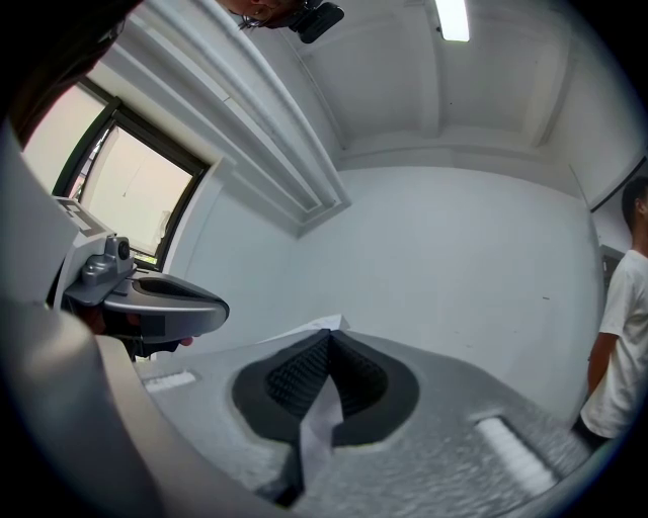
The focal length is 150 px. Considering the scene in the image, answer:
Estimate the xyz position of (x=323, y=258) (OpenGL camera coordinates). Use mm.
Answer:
(-32, -20, -1439)

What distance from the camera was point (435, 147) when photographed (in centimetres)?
137.8

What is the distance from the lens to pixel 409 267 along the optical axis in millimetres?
1085

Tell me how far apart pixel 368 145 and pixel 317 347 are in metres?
2.439

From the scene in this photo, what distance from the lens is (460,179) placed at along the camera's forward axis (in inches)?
41.97

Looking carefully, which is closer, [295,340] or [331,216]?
[295,340]

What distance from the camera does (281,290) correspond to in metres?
1.536

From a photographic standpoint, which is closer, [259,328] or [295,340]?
[295,340]

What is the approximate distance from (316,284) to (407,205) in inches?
42.77

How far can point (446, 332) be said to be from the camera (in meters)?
0.840

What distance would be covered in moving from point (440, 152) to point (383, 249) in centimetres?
146.2

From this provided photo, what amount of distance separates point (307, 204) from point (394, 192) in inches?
36.97

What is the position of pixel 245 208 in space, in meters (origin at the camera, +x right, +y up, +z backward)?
(-0.643, 0.376, -1.099)

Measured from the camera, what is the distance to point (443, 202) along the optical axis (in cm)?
109.0

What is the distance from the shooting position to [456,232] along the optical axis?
3.246 feet

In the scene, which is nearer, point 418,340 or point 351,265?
point 418,340

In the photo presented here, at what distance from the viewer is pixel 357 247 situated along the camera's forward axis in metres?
1.321

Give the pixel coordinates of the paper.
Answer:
(318, 425)
